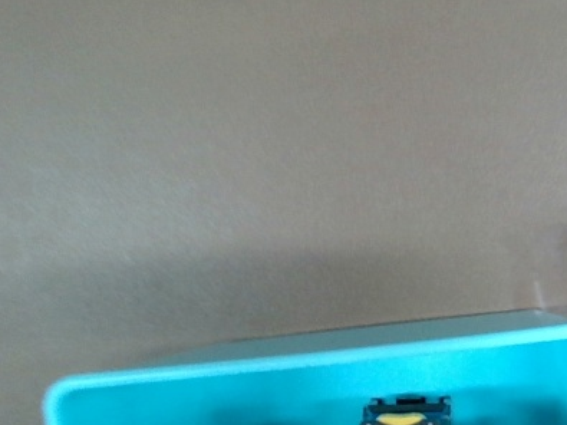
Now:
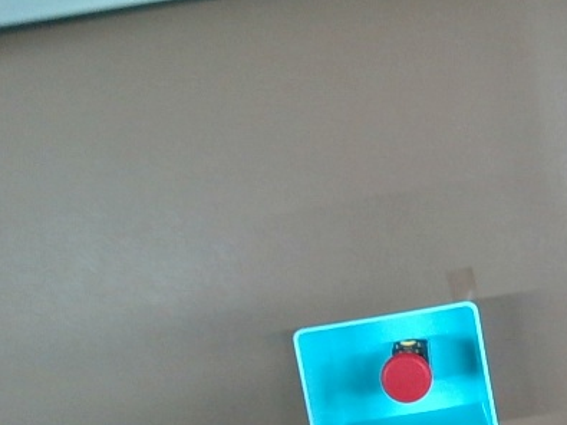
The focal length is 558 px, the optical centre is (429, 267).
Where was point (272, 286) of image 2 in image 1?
[80, 246]
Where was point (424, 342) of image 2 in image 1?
[443, 411]
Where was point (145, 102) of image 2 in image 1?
out of view
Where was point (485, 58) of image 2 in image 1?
out of view
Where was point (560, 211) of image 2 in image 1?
out of view
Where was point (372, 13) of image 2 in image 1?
out of view
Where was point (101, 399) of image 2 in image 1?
out of view
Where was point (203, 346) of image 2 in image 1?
out of view
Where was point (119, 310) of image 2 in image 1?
out of view
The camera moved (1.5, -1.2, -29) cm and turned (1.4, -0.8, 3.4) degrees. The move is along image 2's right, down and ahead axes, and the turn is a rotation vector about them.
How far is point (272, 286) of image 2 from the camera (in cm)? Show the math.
Match in image 1: (80, 246)
Lens distortion: small
With the camera's turn undone = (80, 246) rotated by (-1.4, 0.8, -3.4) degrees = (91, 280)
Parallax in x = 91 - 272 = -181 px
Pixels from centre = 91 - 429 = -338 px
Depth = (focal length · move right - pixels from centre · move ahead) / parallax = (558 · 1.5 - (-338) · (-29)) / (-181) = (837 - 9802) / (-181) = -8965 / (-181) = 49.5 cm
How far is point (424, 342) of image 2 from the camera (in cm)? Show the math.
Match in image 1: (443, 411)
Lens distortion: small
With the camera's turn undone = (443, 411) rotated by (-1.4, 0.8, -3.4) degrees = (460, 424)
Parallax in y = 424 - 342 = 82 px
Pixels from centre = 424 - 267 = 157 px
Depth = (focal length · move down - pixels from centre · move ahead) / parallax = (558 · (-1.2) - 157 · (-29)) / 82 = (-669.6 - (-4553)) / 82 = 3883.4 / 82 = 47.4 cm
